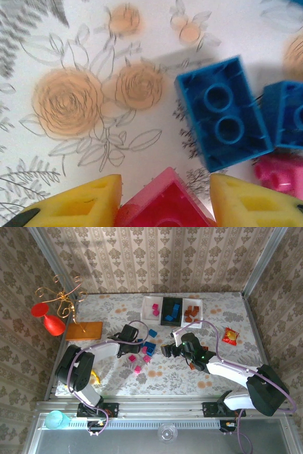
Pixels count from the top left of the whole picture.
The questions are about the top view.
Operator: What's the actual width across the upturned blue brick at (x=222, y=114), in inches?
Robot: 1.3 in
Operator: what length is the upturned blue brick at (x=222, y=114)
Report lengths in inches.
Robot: 1.8 in
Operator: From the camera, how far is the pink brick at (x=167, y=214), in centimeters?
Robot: 7.6 cm
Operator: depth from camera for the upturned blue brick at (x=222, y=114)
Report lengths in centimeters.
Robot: 9.8 cm
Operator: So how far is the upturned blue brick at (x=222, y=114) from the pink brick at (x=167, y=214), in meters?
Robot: 0.051 m
